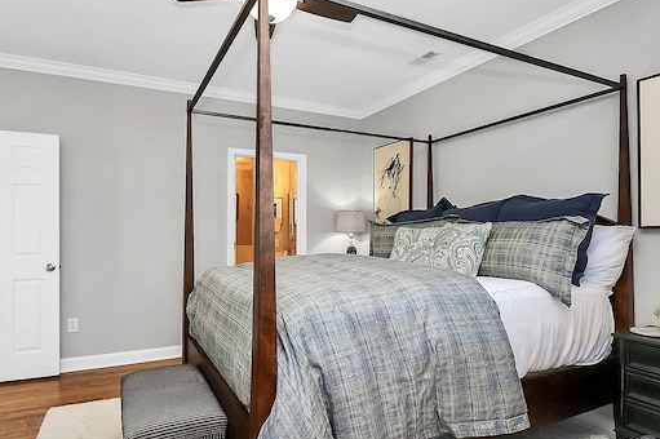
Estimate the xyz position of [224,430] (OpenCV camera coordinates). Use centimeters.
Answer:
(-42, 84, 172)

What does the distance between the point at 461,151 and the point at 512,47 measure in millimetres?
867

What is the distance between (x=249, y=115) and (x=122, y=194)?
4.92ft

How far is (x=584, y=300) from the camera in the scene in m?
2.30

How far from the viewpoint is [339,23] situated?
3.19m

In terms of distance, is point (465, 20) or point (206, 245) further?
point (206, 245)

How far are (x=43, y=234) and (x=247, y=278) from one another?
235 cm

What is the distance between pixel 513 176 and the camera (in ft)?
11.1

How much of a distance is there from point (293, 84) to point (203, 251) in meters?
1.90

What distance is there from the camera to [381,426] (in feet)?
5.06

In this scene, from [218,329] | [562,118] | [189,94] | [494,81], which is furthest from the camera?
[189,94]

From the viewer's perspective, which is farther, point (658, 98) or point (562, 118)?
point (562, 118)

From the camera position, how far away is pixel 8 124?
3.62m

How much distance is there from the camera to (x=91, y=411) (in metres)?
2.81

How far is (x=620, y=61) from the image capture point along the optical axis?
2.75 m

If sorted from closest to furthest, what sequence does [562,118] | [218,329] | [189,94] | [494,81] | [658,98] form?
[218,329] → [658,98] → [562,118] → [494,81] → [189,94]

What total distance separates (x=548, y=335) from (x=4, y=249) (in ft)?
12.8

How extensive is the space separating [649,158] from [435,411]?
191 cm

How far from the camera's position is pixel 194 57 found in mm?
3717

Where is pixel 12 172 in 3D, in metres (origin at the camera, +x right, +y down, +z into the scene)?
(-2.57, -0.38, 3.47)

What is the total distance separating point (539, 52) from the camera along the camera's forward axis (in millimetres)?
3241

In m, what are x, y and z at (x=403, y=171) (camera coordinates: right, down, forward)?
(0.74, -0.48, 4.52)

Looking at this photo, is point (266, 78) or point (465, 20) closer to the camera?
point (266, 78)
